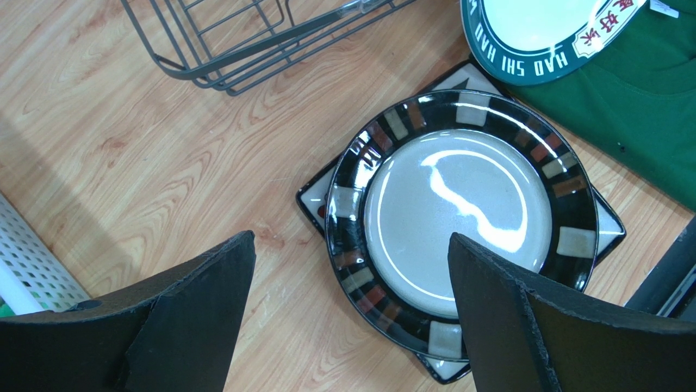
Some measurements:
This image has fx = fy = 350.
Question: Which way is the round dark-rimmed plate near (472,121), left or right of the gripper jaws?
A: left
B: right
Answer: B: right

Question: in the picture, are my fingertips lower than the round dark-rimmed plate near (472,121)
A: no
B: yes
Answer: B: yes

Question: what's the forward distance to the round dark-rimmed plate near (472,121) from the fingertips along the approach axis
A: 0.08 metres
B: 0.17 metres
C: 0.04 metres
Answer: B: 0.17 metres

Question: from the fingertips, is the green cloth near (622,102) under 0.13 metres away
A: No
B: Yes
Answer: A: No

